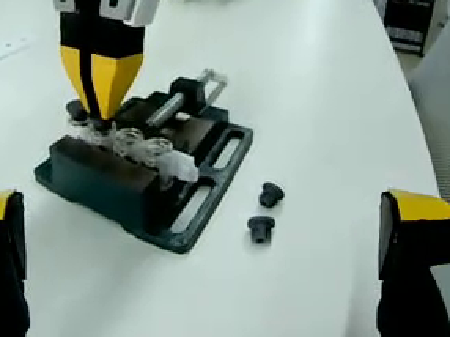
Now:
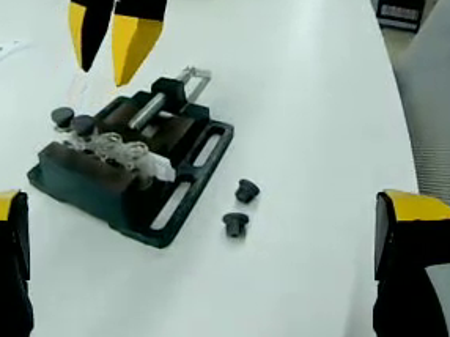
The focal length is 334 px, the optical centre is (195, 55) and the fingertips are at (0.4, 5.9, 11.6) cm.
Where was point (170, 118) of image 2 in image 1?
[188, 120]
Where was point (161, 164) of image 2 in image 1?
[184, 162]
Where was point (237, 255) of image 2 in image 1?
[260, 260]
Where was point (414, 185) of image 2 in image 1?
[434, 191]
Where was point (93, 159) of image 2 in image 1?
[110, 156]
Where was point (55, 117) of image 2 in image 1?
[70, 109]
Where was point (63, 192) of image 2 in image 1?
[74, 191]
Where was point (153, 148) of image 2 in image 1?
[176, 146]
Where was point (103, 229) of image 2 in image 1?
[115, 230]
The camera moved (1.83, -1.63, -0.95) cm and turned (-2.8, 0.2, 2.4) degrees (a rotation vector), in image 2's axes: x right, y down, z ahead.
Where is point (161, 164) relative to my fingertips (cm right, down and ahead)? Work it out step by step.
Same point in image 1: (184, 162)
Lens distortion: too large to triangulate
Estimated depth ~ 22.3 cm
Right of the camera ~ -2.4 cm
Down from the camera ~ 7.6 cm
Offset = (right, down, depth) - fingertips = (-2.4, 7.6, 22.3) - (0.4, 5.9, 11.6) = (-2.8, 1.7, 10.7) cm
Between the fingers? no
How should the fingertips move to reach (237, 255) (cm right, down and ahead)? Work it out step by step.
Same point in image 1: (260, 260)
Lens distortion: too large to triangulate
Estimated depth ~ 19.7 cm
Right of the camera ~ 2.9 cm
Down from the camera ~ 13.6 cm
Offset = (right, down, depth) - fingertips = (2.9, 13.6, 19.7) - (0.4, 5.9, 11.6) = (2.5, 7.7, 8.1) cm
Between the fingers? no
